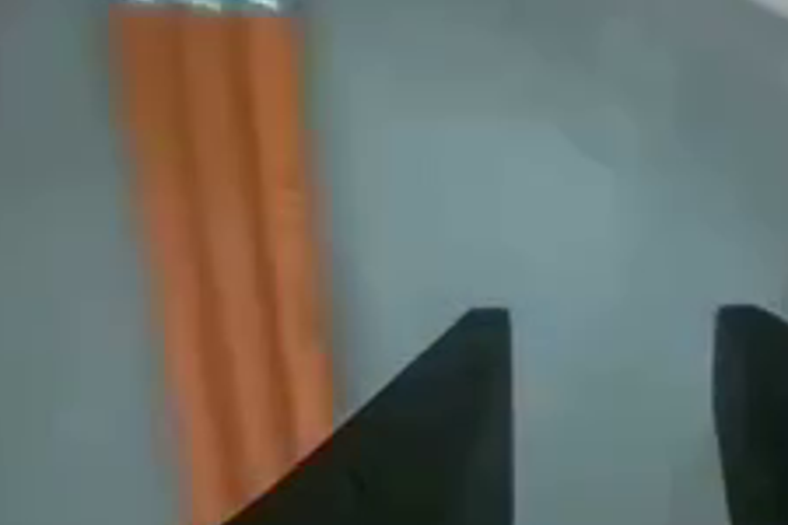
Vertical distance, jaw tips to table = 2.6 in.
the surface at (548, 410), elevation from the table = 0.0 in.
